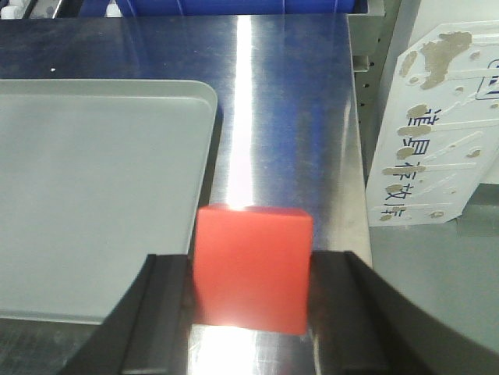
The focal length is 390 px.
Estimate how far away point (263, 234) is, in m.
0.102
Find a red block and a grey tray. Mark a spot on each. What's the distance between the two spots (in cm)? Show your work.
Red block: pixel (252, 255), depth: about 10.2 cm
Grey tray: pixel (103, 158), depth: about 36.6 cm
Difference across the image: about 14.1 cm
Depth difference = 36.6 - 10.2 = 26.4 cm
Total distance = sqrt(difference across the image^2 + depth difference^2) = sqrt(14.1^2 + 26.4^2) = 29.9 cm
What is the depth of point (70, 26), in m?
0.518
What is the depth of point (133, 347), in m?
0.074
